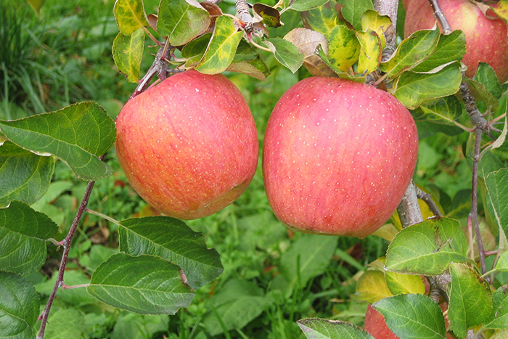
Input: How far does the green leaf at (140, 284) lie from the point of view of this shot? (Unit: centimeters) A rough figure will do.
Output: 40 cm
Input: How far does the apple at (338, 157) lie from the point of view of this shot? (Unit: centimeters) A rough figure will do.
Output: 39 cm
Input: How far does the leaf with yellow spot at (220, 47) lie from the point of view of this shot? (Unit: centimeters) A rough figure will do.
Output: 38 cm
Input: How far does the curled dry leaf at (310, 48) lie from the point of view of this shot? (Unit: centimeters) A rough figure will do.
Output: 40 cm
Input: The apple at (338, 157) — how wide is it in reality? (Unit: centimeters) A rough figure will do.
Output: 8 cm
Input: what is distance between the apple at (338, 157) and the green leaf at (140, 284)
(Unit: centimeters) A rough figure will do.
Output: 13 cm
